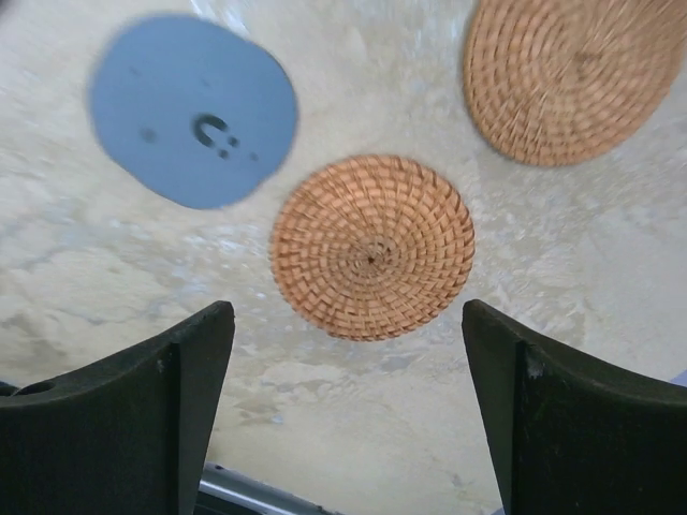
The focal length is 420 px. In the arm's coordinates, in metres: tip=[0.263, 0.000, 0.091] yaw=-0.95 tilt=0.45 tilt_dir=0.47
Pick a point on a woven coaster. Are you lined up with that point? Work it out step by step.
Woven coaster: at (373, 246)
Where the gripper would land: (338, 231)
Offset right in the picture ≈ 0.018 m
Offset up in the picture ≈ -0.009 m
Picture right, in the arm's axes = (cos(yaw), sin(yaw)) = (cos(-0.95), sin(-0.95)) = (0.582, -0.813)
Picture up, in the arm's axes = (-sin(yaw), cos(yaw)) = (0.813, 0.582)
Move = offset right × picture right + offset up × picture up = 0.018 × (0.582, -0.813) + (-0.009) × (0.813, 0.582) = (0.003, -0.020) m
Target = tip + move = (0.263, 0.000) + (0.003, -0.020) = (0.266, -0.020) m
Distance to move = √(0.003² + (-0.020)²) = 0.02022 m
Lined up (within 0.02 m)? 0.02022 ≥ 0.02, so no
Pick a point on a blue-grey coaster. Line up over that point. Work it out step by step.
Blue-grey coaster: at (194, 109)
Where the gripper would land: (338, 231)
Offset right in the picture ≈ -0.064 m
Offset up in the picture ≈ 0.060 m
Picture right, in the arm's axes = (cos(yaw), sin(yaw)) = (cos(-0.95), sin(-0.95)) = (0.582, -0.813)
Picture up, in the arm's axes = (-sin(yaw), cos(yaw)) = (0.813, 0.582)
Move = offset right × picture right + offset up × picture up = -0.064 × (0.582, -0.813) + 0.060 × (0.813, 0.582) = (0.012, 0.087) m
Target = tip + move = (0.263, 0.000) + (0.012, 0.087) = (0.275, 0.087) m
Distance to move = √(0.012² + 0.087²) = 0.088 m
Lined up already (within 0.02 m)? 0.088 ≥ 0.02, so no
